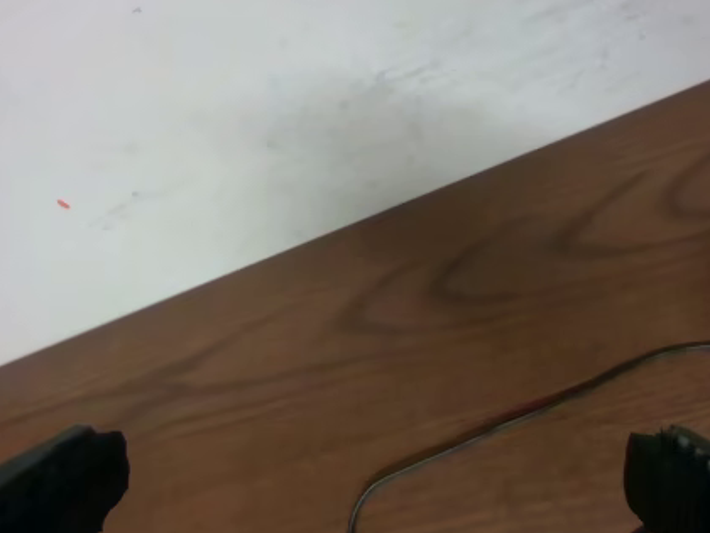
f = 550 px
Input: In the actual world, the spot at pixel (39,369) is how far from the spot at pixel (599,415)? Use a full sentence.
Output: The distance separating the spot at pixel (39,369) and the spot at pixel (599,415) is roughly 57.7 cm.
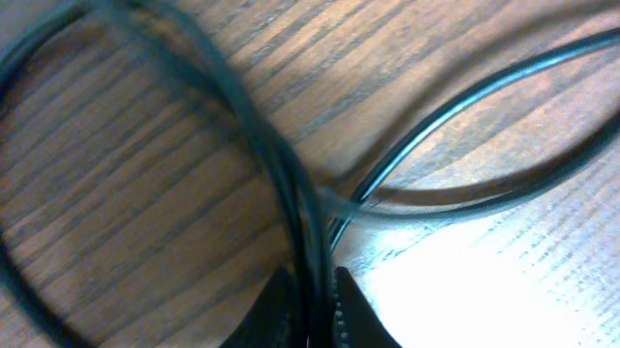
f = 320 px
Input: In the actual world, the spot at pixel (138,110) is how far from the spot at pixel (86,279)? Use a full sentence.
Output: The distance separating the spot at pixel (138,110) and the spot at pixel (86,279) is roughly 5.4 cm.
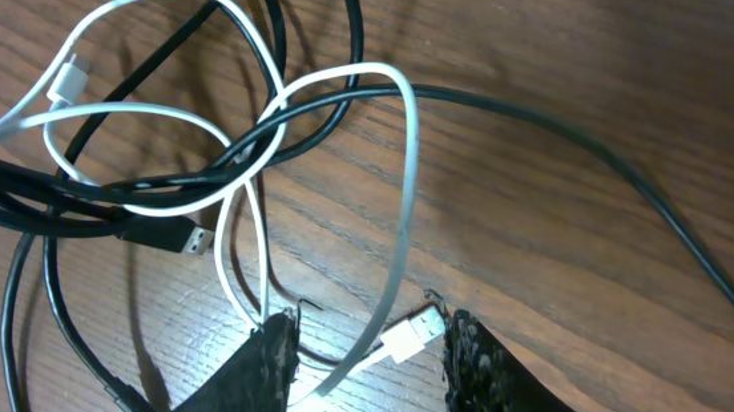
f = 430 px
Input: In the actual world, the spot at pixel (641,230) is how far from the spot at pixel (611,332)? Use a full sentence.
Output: The distance separating the spot at pixel (641,230) and the spot at pixel (611,332) is roughly 4.2 cm.
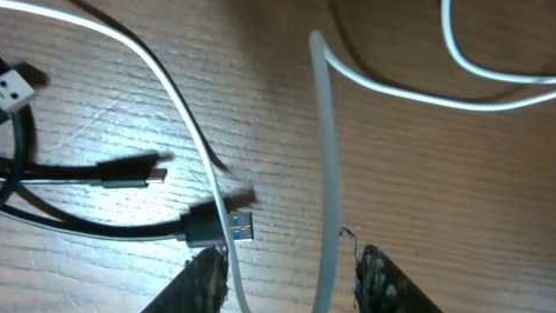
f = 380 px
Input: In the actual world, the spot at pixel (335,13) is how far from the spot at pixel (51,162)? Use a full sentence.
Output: The distance separating the spot at pixel (335,13) and the spot at pixel (51,162) is roughly 13.2 cm.
